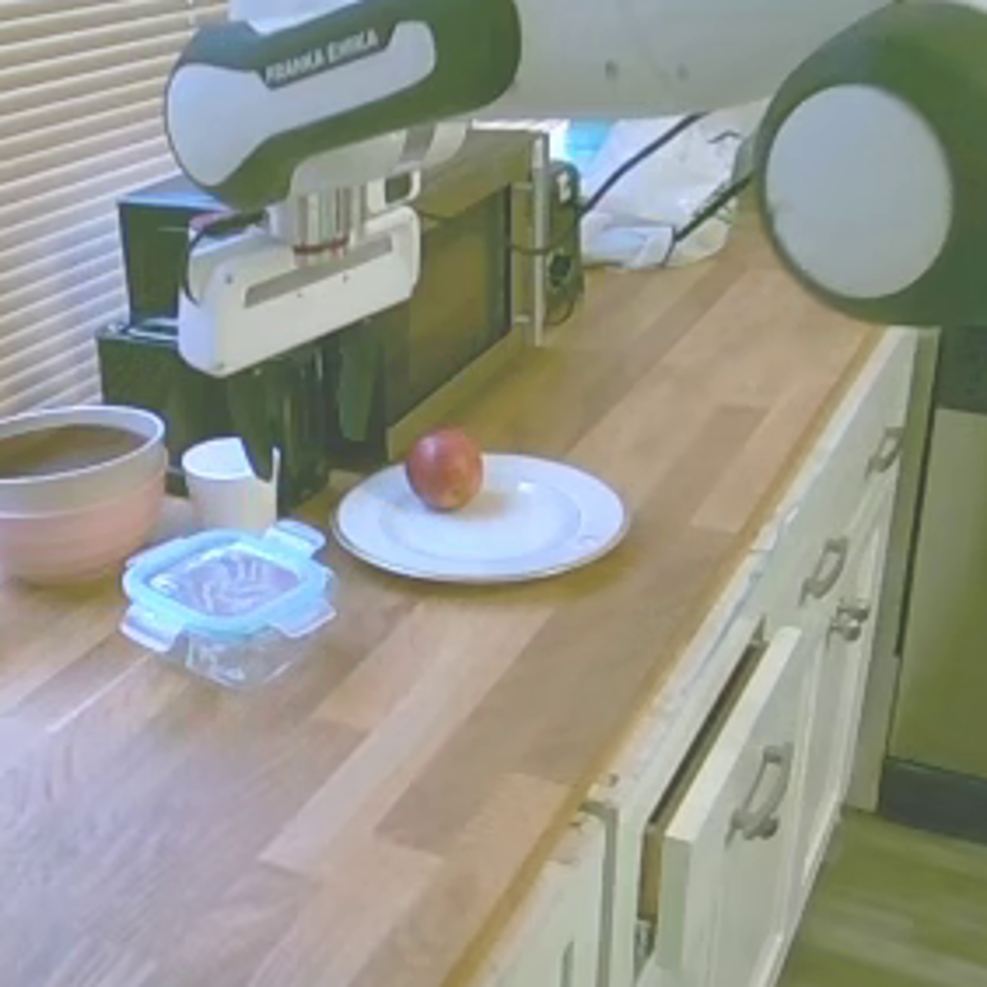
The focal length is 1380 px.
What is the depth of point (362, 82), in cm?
63.1
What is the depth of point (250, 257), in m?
0.853
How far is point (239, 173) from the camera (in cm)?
71.2
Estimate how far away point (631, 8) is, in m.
0.547
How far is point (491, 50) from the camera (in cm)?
57.6
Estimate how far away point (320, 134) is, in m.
0.662
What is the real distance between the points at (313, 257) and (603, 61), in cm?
33.2
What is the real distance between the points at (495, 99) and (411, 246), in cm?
35.8
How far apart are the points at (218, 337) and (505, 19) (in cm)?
33.0
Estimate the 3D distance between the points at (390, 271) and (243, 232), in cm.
13.3
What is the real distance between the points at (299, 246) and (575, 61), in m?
0.324
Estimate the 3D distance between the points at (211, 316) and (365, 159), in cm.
15.4
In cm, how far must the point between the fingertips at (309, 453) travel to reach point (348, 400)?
4.8
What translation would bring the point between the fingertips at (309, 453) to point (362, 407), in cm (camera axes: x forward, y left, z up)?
0.6, -3.8, 3.3
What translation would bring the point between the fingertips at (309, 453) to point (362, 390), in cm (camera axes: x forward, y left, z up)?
-0.1, -3.7, 4.5
